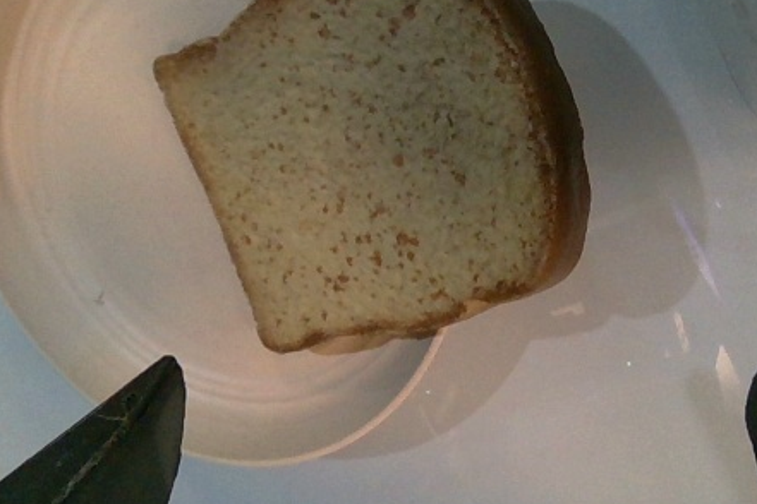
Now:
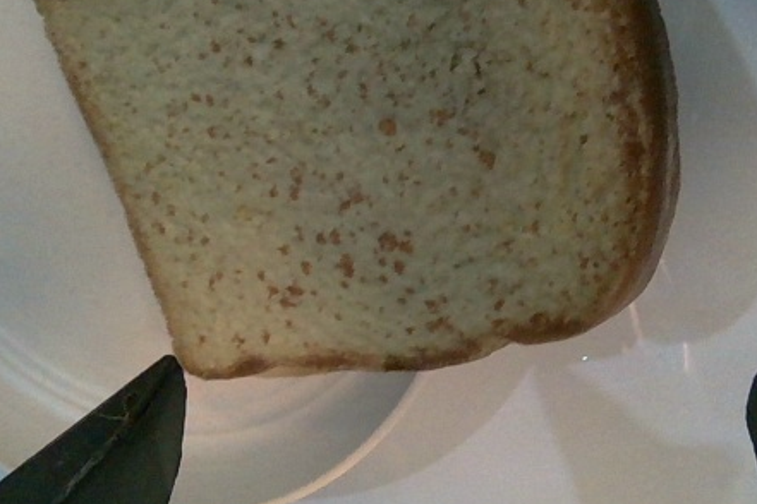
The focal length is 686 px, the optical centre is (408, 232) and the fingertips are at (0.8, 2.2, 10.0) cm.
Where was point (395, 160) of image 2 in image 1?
[404, 182]
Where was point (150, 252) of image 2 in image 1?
[240, 258]
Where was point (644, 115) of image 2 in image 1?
[549, 147]
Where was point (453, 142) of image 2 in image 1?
[438, 169]
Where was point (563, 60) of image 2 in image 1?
[499, 114]
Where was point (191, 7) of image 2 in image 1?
[266, 85]
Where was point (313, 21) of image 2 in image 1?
[347, 92]
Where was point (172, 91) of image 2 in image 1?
[254, 142]
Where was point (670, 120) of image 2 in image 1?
[573, 149]
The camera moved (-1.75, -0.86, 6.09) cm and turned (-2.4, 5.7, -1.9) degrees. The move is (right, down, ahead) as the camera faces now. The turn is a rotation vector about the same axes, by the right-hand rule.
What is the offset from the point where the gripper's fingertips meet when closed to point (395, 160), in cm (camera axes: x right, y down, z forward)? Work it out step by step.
Match in image 1: (404, 182)
Lens distortion: small
Without the rotation = (404, 182) rotated by (2.4, -5.7, 1.9) degrees = (337, 151)
Disparity in x = 337 - 395 = -58 px
Pixels from centre = 337 - 408 = -71 px
Depth = (focal length * move right - pixels from centre * move ahead) / disparity = (686 * (-1.75) - (-71) * 6.09) / (-58) = (-1200.5 - (-432.39)) / (-58) = -768.11 / (-58) = 13.2 cm
Right of the camera = (x - centre x) * depth / focal length = (395 - 408) * 13.2 / 686 = -0.3 cm
Down from the camera = (y - centre y) * depth / focal length = (160 - 232) * 13.2 / 686 = -1.4 cm
Offset = (right, down, depth) - fingertips = (-0.3, -1.4, 13.2) - (0.8, 2.2, 10.0) = (-1.1, -3.6, 3.2) cm
Is that point where the fingertips would close? no
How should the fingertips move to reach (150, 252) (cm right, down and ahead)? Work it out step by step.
Match in image 1: (240, 258)
Lens distortion: small
Without the rotation = (240, 258) rotated by (2.4, -5.7, 1.9) degrees = (165, 223)
Disparity in y = 223 - 252 = -29 px
Pixels from centre = 223 - 232 = -9 px
Depth = (focal length * move down - pixels from centre * move ahead) / disparity = (686 * (-0.86) - (-9) * 6.09) / (-29) = (-589.96 - (-54.81)) / (-29) = -535.15 / (-29) = 18.5 cm
Right of the camera = (x - centre x) * depth / focal length = (150 - 408) * 18.5 / 686 = -7.0 cm
Down from the camera = (y - centre y) * depth / focal length = (252 - 232) * 18.5 / 686 = 0.5 cm
Offset = (right, down, depth) - fingertips = (-7.0, 0.5, 18.5) - (0.8, 2.2, 10.0) = (-7.8, -1.7, 8.5) cm
Is that point where the fingertips would close? no
